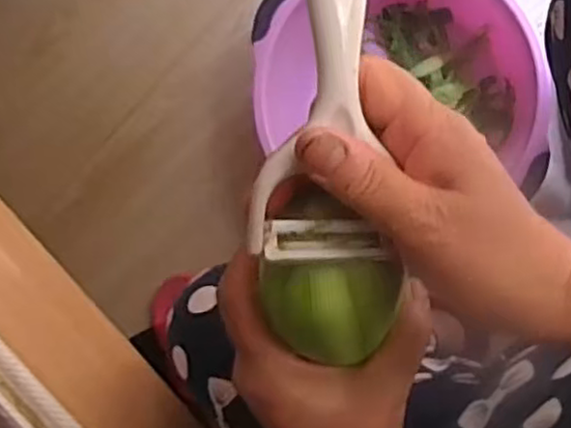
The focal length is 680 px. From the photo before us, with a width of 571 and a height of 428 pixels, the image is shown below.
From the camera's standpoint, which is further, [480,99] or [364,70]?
[480,99]

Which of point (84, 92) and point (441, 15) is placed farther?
point (84, 92)

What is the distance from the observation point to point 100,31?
1013mm

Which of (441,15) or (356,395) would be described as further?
(441,15)

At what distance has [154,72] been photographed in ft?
3.358

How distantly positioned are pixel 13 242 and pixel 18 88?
1.460 feet

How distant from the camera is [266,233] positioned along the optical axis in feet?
0.873

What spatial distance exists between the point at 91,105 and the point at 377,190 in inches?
33.68

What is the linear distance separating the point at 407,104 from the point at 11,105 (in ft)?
2.889

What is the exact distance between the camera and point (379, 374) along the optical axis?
0.324m

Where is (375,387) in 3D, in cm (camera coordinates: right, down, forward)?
(4.4, 8.3, 32.4)

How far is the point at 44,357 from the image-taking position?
579 millimetres

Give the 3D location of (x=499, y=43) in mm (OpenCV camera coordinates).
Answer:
(257, -205, 778)

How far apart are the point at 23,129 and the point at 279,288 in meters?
0.832

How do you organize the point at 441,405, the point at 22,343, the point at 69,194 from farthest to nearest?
the point at 69,194 → the point at 22,343 → the point at 441,405

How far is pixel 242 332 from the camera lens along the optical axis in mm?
316

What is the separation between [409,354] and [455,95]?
0.559 metres

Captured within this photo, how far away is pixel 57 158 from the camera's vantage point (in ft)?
3.426

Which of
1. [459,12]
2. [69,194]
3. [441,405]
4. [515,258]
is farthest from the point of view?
[69,194]

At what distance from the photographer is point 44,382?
0.562 meters

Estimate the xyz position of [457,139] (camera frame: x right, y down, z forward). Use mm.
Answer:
(64, -28, 244)

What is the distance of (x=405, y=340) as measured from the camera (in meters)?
0.324

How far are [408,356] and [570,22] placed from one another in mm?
266
